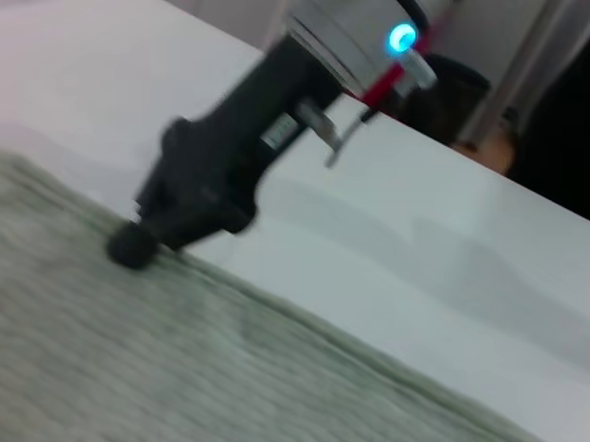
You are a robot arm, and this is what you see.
Operator: Could you estimate how far the towel @ (x=161, y=408) is from the camera?
Robot: 35.0 centimeters
Operator: Give me the depth of the surface at (x=66, y=97).
Robot: 57.4 centimeters
Operator: Let me know the depth of the surface at (x=332, y=14).
Robot: 37.0 centimeters
Operator: depth from camera for the surface at (x=479, y=39)
Robot: 272.0 centimeters
